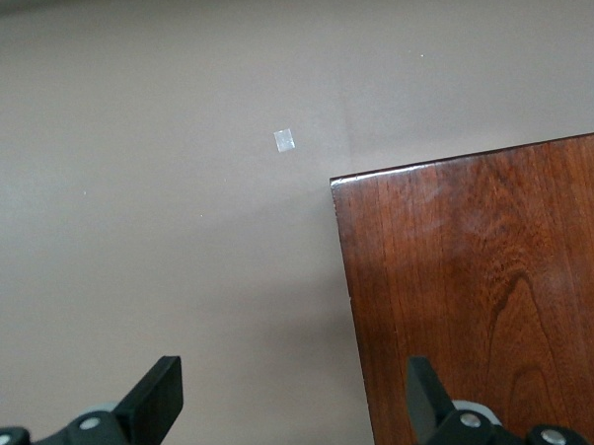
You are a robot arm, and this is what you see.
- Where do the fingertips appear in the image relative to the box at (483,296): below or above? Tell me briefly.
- The fingertips appear below the box at (483,296) in the image.
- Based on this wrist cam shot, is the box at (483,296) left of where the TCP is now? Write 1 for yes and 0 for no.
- 0
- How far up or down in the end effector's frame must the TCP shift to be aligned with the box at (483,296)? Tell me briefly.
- Shift 0.9 inches down.
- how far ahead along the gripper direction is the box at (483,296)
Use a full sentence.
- In the pointing direction, the distance still to close between the jaws and the box at (483,296) is 7.2 inches.
